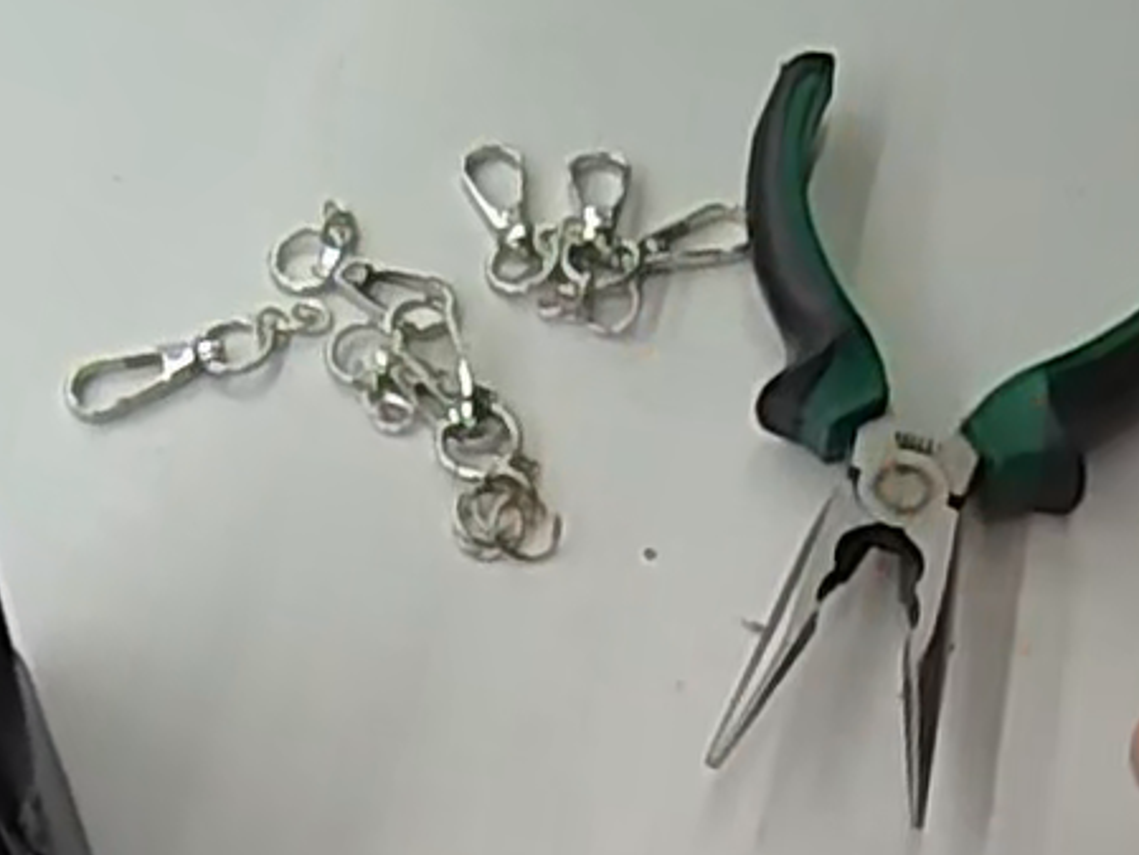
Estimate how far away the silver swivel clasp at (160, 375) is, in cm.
33.7
